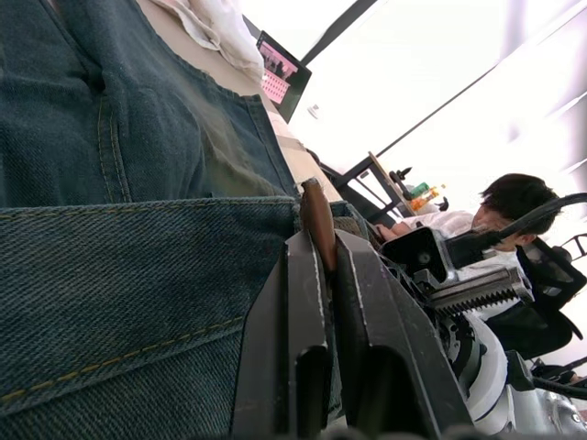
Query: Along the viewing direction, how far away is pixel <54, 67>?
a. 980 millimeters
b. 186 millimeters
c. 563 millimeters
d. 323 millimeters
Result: b
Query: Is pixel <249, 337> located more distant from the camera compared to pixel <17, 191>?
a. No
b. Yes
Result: a
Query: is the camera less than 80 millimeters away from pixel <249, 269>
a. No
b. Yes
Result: a
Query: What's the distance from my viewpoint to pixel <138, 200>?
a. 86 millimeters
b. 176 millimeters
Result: b
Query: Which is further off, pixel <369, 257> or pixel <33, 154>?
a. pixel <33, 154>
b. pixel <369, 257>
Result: a
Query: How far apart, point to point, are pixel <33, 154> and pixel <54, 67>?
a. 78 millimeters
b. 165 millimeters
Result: a
